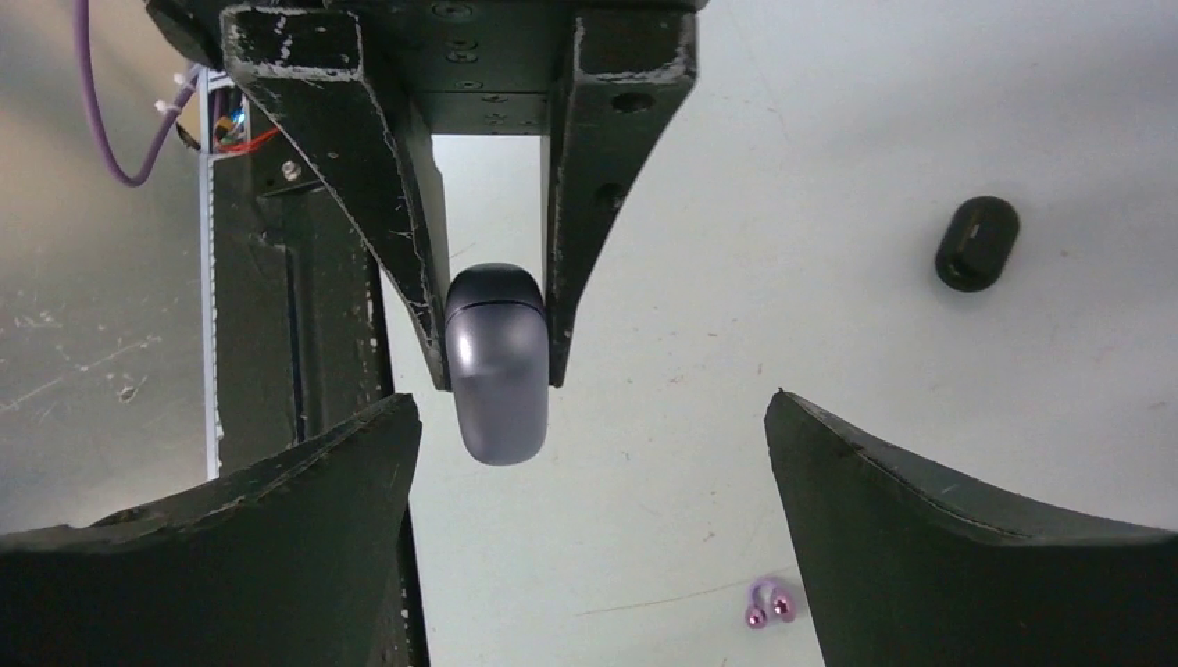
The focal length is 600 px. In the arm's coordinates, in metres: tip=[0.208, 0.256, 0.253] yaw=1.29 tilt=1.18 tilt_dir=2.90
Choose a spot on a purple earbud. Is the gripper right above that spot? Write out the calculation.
Purple earbud: pixel (782, 605)
Spot straight below the gripper: (626, 473)
Error right in the image ≈ 0.091 m
Error up in the image ≈ -0.076 m
Image right, in the arm's axes = (cos(yaw), sin(yaw)) = (cos(1.29), sin(1.29)) = (0.277, 0.961)
Image up, in the arm's axes = (-sin(yaw), cos(yaw)) = (-0.961, 0.277)
Move = error right * image right + error up * image up = 0.091 * (0.277, 0.961) + (-0.076) * (-0.961, 0.277) = (0.098, 0.066) m
New position = tip + move = (0.208, 0.256) + (0.098, 0.066) = (0.306, 0.322) m
Length of the move = sqrt(0.098^2 + 0.066^2) = 0.118 m
Lined up (within 0.02 m)? 0.118 >= 0.02, so no
